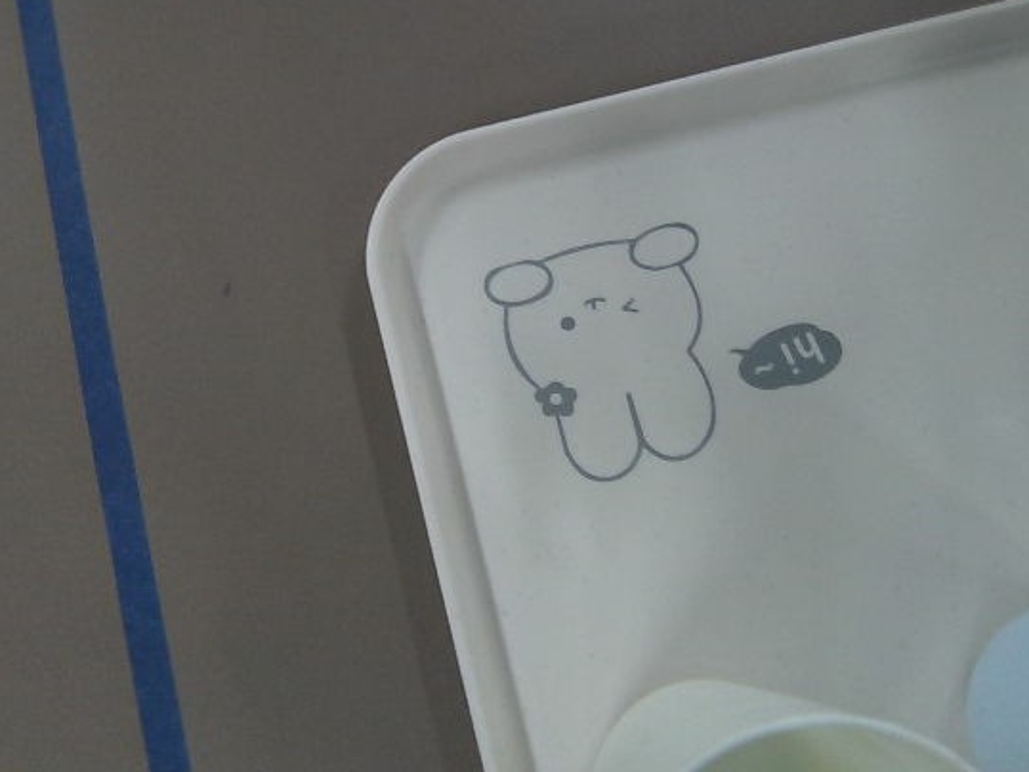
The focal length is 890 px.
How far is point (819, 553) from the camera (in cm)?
22.9
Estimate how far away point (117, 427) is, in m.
0.236
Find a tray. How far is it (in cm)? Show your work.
Location: (739, 333)
Endpoints: (718, 70), (867, 713)
Span in the image = √((867 − 718)² + (713 − 70)²) = 660 px
True span ≈ 17.1 cm
Distance from the camera = focal length × true span ÷ span in the image = 890 × 17.1 ÷ 660 = 23.1 cm
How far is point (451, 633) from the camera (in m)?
0.226
